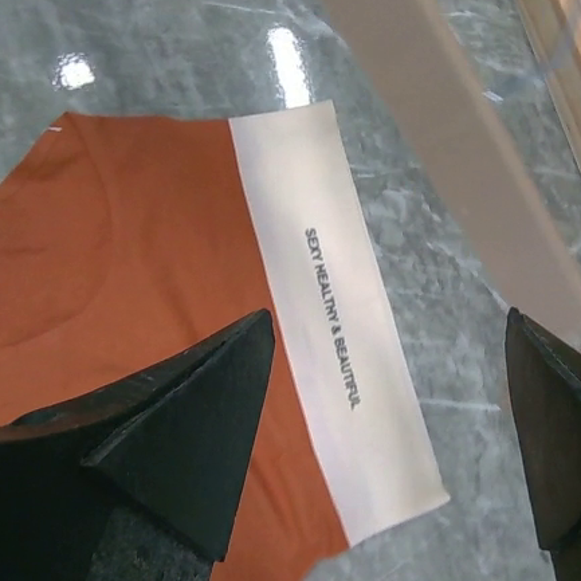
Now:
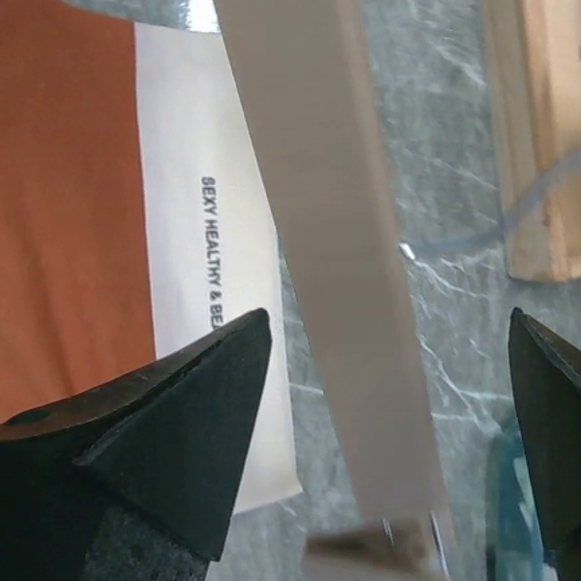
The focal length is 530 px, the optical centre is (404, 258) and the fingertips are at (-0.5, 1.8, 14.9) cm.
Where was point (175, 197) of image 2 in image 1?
[286, 253]
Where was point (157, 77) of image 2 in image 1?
[254, 155]
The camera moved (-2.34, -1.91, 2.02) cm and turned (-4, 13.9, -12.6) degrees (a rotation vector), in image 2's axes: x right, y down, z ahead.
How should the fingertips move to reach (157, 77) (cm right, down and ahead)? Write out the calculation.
Same point in image 1: (254, 155)
Lens distortion: small, but the point shifts too little to triangulate reliably
Estimated depth ≈ 30.2 cm
Right of the camera ≈ -14.2 cm
Down from the camera ≈ -10.5 cm
From the fingertips = (right, down, depth) - fingertips = (-14.2, -10.5, 30.2) - (-0.5, 1.8, 14.9) = (-13.7, -12.3, 15.3) cm
Between the fingers? no
